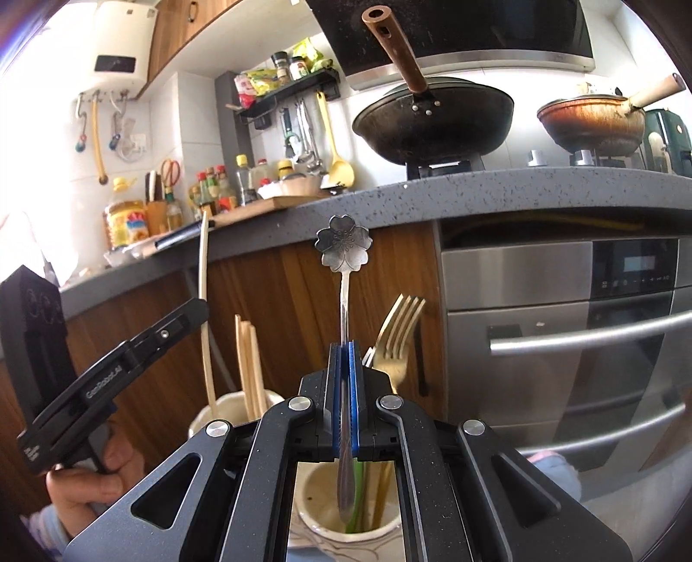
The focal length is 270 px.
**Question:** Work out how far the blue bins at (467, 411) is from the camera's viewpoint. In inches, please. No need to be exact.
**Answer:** Blue bins not found

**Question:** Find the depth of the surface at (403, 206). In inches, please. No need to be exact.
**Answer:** 11 in

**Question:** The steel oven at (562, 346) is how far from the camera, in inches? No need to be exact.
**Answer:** 9 in

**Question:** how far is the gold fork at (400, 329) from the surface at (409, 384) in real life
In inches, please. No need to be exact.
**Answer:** 9 in

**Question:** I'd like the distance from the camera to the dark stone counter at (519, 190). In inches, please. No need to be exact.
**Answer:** 8 in

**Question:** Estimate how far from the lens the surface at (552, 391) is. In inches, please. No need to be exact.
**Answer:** 11 in

